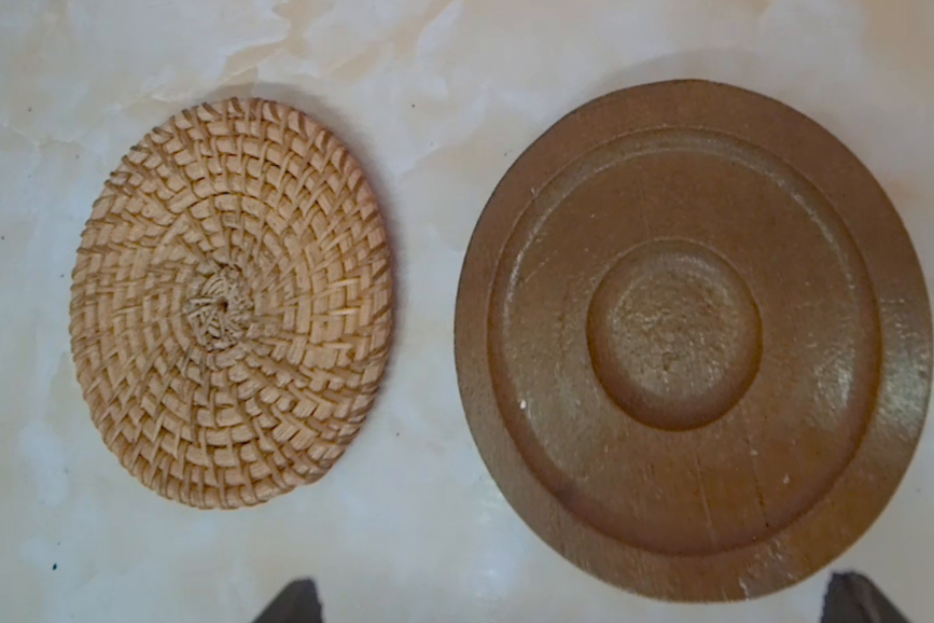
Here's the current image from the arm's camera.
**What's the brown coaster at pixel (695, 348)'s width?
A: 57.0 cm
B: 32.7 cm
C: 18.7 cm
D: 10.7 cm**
D

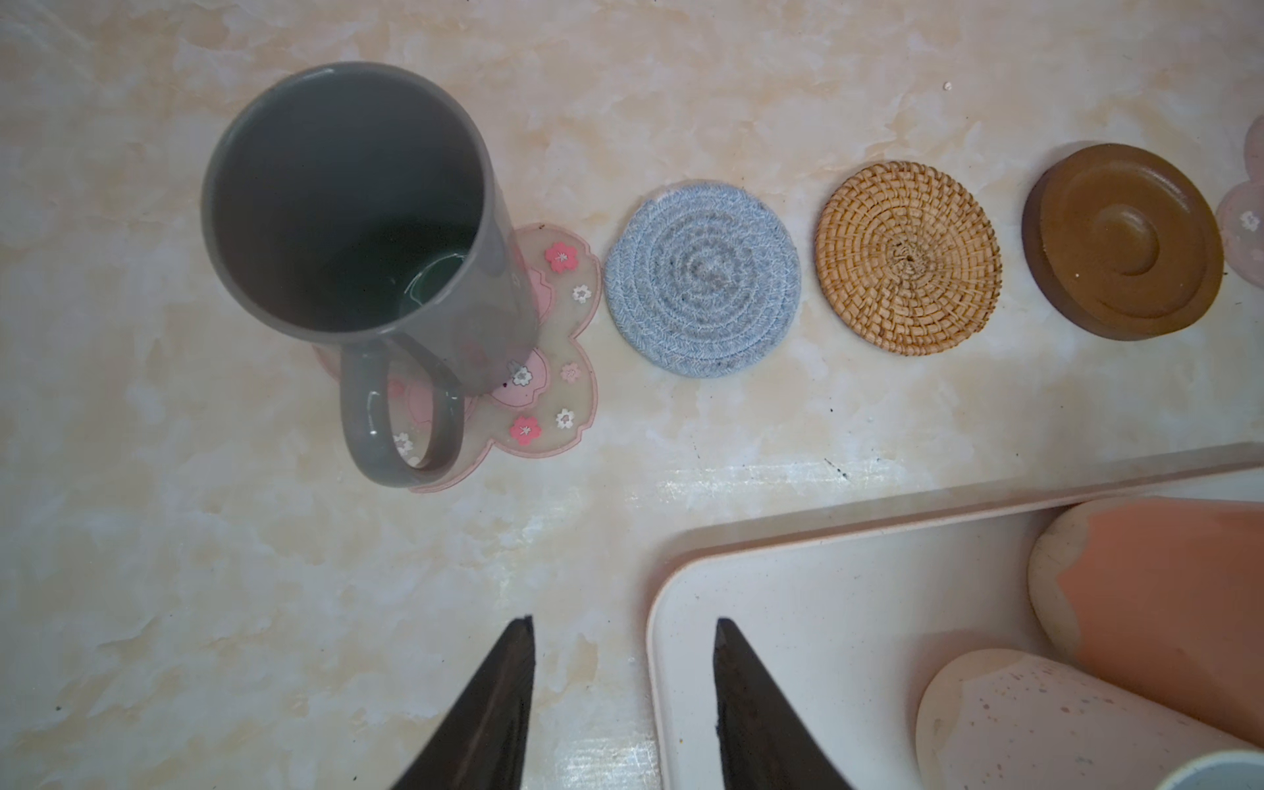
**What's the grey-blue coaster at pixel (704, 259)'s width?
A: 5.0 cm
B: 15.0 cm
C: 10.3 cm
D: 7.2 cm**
C

